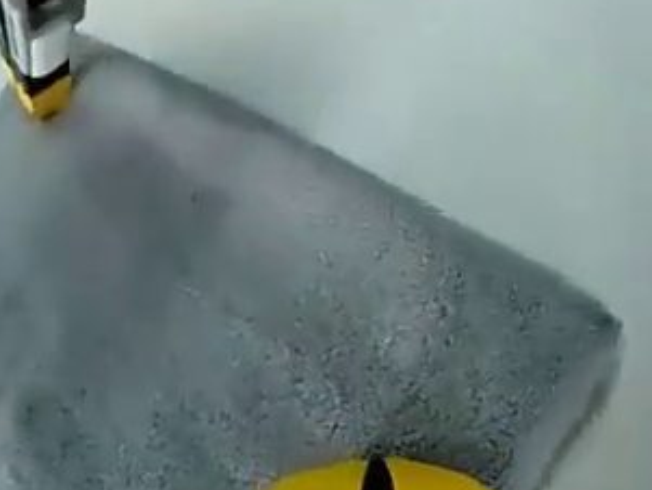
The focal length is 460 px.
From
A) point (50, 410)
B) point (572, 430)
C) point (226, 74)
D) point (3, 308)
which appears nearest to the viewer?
point (572, 430)

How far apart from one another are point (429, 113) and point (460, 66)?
0.125 feet

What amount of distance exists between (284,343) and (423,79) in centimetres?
13.5

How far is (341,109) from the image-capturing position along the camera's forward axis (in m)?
0.192

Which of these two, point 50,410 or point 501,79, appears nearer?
point 50,410

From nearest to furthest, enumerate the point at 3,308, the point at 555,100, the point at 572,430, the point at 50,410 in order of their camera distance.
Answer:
the point at 572,430 < the point at 50,410 < the point at 3,308 < the point at 555,100

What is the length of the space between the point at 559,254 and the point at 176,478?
14.4cm

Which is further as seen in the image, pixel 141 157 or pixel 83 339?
pixel 141 157

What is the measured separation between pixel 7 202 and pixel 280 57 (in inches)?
6.00

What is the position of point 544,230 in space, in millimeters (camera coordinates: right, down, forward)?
(77, -5, 149)

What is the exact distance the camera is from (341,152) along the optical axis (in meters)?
0.179

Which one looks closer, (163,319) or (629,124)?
(163,319)

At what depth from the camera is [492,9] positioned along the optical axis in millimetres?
224

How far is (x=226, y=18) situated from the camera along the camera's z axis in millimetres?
250

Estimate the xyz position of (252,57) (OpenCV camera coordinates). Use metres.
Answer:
(-0.040, -0.096, 0.221)

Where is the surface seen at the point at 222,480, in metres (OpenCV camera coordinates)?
(-0.032, 0.066, 0.116)

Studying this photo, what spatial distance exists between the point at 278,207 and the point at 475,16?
16.3cm

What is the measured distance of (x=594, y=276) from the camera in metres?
0.138

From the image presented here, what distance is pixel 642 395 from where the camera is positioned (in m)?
0.115

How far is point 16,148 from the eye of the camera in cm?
19.8

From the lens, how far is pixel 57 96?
20.3 centimetres

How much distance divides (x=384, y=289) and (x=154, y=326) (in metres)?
0.074

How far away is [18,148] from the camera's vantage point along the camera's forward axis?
0.197 metres
